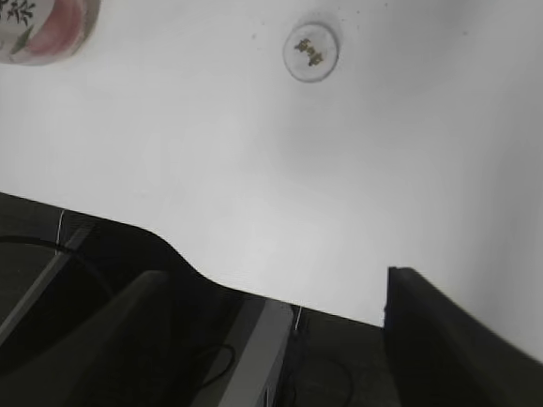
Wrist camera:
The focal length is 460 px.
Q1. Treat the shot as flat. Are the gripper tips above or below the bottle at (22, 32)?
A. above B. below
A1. B. below

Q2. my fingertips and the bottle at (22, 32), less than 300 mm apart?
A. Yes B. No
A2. A. Yes

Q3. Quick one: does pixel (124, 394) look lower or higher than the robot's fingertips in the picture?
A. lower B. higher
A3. A. lower

